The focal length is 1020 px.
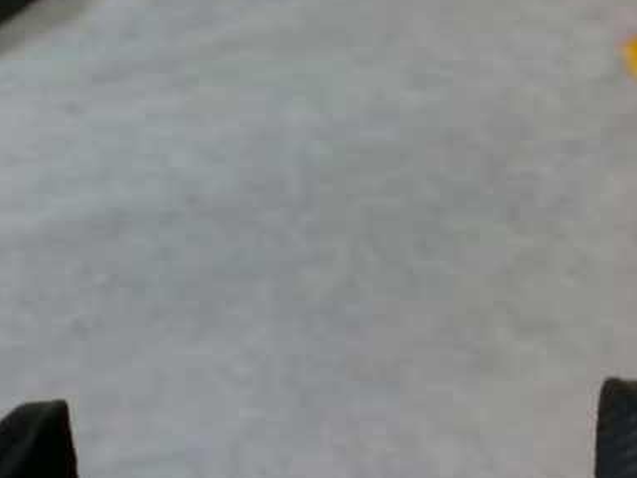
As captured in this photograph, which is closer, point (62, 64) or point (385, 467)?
point (385, 467)

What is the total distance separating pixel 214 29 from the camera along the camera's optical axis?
0.413m

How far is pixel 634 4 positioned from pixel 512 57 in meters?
0.048

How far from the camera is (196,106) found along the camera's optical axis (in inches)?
15.45

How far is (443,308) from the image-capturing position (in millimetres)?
323

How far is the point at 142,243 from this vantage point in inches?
14.28

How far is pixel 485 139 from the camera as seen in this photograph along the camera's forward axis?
355 millimetres

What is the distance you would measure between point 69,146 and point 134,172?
0.033m

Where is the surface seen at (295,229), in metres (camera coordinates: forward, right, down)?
(0.351, -0.008, -0.003)

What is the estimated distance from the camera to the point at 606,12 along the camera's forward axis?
37.4 centimetres

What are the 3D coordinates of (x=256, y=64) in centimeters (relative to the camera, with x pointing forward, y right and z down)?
(39.8, -2.4, -6.8)

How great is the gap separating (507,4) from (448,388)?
158 mm

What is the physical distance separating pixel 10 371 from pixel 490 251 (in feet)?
0.545

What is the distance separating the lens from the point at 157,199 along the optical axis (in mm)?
372

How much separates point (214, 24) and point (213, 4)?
0.012 metres

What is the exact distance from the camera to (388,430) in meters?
0.306

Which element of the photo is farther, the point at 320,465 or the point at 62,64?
the point at 62,64

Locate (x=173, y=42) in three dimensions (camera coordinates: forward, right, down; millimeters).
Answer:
(414, -59, -80)

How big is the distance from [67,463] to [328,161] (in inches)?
10.37

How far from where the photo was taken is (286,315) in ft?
1.097
